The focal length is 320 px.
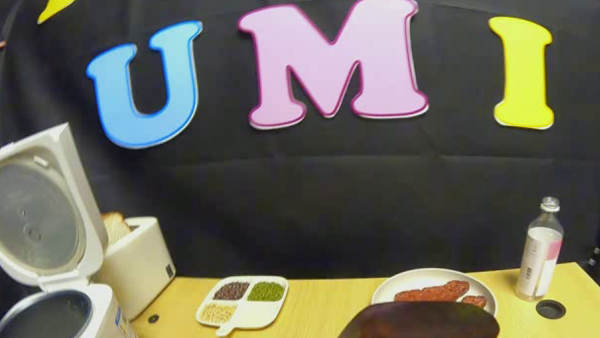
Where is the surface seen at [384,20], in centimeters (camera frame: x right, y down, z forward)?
(16.2, -36.6, 58.4)

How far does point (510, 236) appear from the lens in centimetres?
63.0

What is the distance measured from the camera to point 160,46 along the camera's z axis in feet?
2.053

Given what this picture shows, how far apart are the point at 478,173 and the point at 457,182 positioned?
0.180 ft

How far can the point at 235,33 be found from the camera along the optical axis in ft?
2.042

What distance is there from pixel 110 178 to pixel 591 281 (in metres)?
1.097

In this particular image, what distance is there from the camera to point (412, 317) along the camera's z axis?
5.7cm

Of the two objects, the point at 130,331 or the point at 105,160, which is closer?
the point at 130,331

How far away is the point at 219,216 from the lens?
71.8 cm

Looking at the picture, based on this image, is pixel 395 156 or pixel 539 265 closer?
pixel 539 265

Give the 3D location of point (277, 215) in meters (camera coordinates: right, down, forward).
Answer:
(-0.051, 0.116, 0.698)

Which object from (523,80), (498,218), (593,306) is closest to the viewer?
(593,306)

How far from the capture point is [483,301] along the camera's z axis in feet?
1.327

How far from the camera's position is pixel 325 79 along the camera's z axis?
626 millimetres

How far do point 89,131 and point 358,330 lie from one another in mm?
822

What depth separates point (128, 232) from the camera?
0.568 m

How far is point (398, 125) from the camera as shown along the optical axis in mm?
626

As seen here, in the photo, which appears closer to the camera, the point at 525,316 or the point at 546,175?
the point at 525,316

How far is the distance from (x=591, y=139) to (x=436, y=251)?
1.800 feet

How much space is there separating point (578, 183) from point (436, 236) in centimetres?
43.3

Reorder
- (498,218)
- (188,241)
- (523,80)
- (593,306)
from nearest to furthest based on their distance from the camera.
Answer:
1. (593,306)
2. (523,80)
3. (498,218)
4. (188,241)

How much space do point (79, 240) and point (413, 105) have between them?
0.650 meters

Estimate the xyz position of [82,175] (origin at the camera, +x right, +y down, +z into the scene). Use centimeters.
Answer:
(-29.3, -0.7, 35.3)
